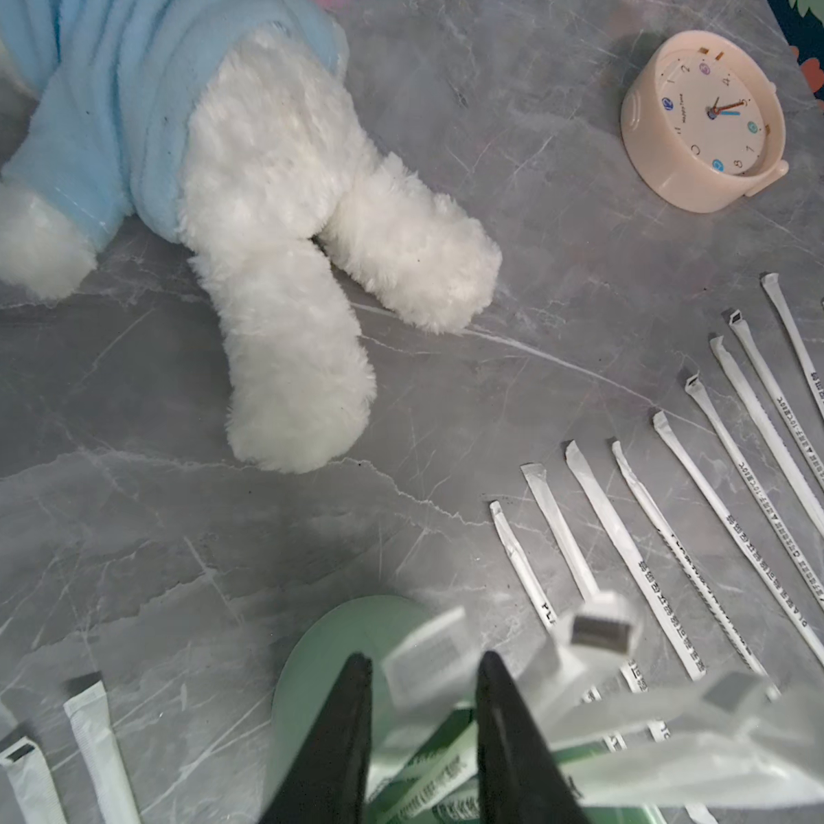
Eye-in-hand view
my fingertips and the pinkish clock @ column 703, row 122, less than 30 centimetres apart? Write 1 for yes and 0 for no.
0
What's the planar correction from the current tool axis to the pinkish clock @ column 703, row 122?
right: 21.3 centimetres / up: 11.6 centimetres
